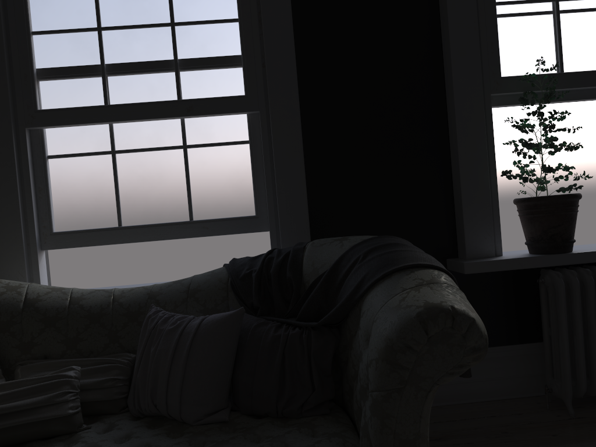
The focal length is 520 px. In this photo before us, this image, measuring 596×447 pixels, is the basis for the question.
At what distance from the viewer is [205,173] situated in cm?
314

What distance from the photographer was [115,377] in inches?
90.2

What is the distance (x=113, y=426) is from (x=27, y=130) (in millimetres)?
1851

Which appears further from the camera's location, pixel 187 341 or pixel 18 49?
pixel 18 49

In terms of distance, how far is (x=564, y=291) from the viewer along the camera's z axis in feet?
9.52

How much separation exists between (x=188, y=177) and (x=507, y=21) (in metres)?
2.17

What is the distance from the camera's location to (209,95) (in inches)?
121

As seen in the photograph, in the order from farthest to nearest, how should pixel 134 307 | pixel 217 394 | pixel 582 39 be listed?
pixel 582 39, pixel 134 307, pixel 217 394

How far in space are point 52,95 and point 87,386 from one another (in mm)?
1758

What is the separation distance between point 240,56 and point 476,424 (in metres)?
2.53

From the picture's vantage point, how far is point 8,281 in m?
2.63

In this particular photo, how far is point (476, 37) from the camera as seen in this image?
3099 millimetres

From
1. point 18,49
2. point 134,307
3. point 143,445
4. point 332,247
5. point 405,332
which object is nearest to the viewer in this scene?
point 405,332

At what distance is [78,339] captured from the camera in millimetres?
2452

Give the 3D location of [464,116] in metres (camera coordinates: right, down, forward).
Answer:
(1.00, -0.71, 3.10)

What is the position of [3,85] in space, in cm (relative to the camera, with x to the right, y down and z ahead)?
(-169, -85, 296)

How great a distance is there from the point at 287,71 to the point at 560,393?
2455 mm

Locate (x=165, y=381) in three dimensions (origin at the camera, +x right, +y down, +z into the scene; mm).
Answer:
(-540, 602, 2104)

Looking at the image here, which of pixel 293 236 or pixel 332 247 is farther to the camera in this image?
pixel 293 236

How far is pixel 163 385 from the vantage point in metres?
2.11

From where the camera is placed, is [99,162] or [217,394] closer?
[217,394]

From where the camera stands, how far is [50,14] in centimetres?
302

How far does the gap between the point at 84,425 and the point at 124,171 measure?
1.54m
